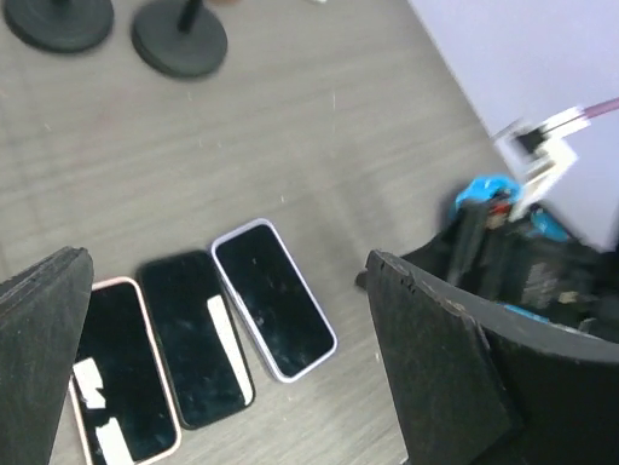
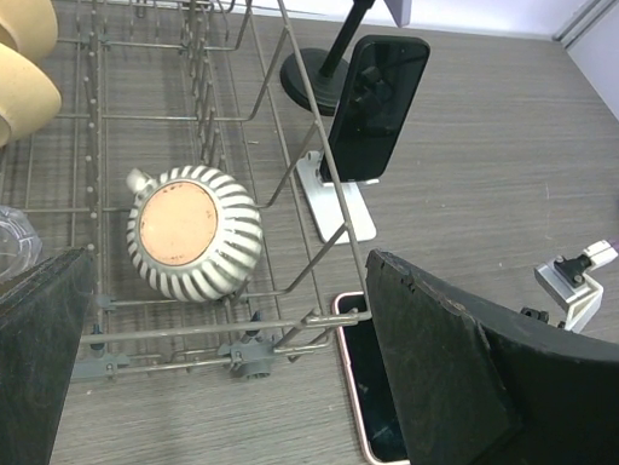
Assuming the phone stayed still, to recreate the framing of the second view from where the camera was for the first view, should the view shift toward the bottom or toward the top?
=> Toward the bottom.
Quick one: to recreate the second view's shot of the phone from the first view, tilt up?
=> No.
